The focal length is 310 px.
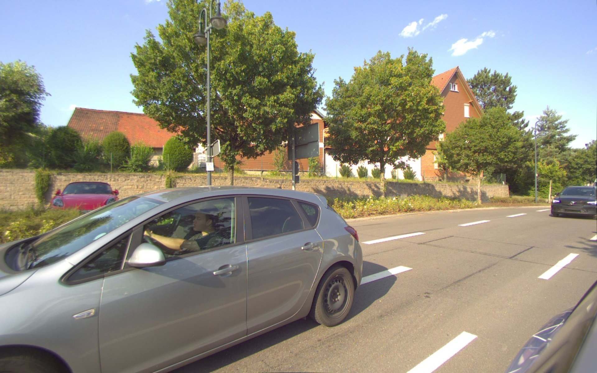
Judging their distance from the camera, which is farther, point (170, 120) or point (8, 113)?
point (8, 113)

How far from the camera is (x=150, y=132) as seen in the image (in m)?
38.0

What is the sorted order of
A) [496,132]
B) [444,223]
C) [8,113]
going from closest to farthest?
[444,223]
[8,113]
[496,132]

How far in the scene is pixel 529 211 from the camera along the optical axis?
18.7 m

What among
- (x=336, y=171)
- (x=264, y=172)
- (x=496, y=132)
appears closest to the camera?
(x=496, y=132)

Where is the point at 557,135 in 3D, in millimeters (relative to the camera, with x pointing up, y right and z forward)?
(5916, 34100, 40060)

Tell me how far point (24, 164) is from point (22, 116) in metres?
3.07

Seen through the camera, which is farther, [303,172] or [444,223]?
[303,172]

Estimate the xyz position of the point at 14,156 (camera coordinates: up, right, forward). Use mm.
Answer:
(1487, -16615, 18320)

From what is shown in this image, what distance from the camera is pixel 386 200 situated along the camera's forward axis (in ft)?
55.6

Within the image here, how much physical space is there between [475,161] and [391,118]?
8.33 m

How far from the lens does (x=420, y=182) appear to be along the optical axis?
29.1 metres

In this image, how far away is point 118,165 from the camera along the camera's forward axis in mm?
20427

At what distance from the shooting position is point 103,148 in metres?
20.1

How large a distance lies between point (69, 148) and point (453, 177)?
3563cm

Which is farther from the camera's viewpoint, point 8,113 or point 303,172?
point 303,172

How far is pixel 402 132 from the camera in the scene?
17.4m

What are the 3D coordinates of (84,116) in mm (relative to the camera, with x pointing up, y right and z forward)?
(7820, -25433, 37435)

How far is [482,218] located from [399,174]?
18.2m

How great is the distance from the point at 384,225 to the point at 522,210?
42.0 ft

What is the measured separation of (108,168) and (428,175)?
97.8ft

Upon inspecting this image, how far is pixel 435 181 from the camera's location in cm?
3034

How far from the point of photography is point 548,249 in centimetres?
732
